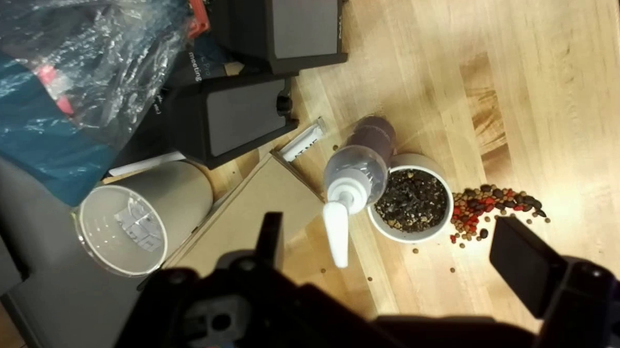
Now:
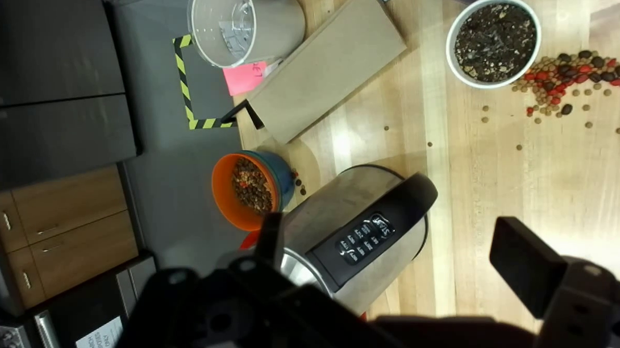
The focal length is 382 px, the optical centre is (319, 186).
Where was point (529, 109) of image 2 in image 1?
[452, 237]
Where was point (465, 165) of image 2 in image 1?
[408, 292]
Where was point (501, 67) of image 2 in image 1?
[421, 218]
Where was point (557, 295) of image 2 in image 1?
on the gripper
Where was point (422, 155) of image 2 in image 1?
[365, 289]
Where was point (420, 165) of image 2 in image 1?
[365, 298]
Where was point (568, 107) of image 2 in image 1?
[484, 231]
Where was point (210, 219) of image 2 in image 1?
hidden
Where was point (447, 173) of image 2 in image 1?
[393, 301]
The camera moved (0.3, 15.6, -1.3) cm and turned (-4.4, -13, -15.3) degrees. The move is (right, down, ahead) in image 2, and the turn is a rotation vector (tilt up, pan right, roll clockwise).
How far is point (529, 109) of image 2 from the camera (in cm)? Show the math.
In image 1: (452, 237)
Lens distortion: small
With the camera's turn undone = (452, 237) rotated by (4.4, 13, 15.3) degrees = (539, 260)
Parallax in y = 260 - 109 = 151 px
Pixels from centre = 260 - 186 = 74 px
Depth = (focal length · move down - pixels from centre · move ahead) / parallax = (382 · 15.6 - 74 · (-1.3)) / 151 = (5959.2 - (-96.2)) / 151 = 6055.4 / 151 = 40.1 cm
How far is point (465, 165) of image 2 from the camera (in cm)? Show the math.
In image 1: (408, 292)
Lens distortion: small
With the camera's turn undone = (408, 292) rotated by (4.4, 13, 15.3) degrees = (472, 300)
Parallax in y = 300 - 165 = 135 px
Pixels from centre = 300 - 186 = 114 px
Depth = (focal length · move down - pixels from centre · move ahead) / parallax = (382 · 15.6 - 114 · (-1.3)) / 135 = (5959.2 - (-148.2)) / 135 = 6107.4 / 135 = 45.2 cm
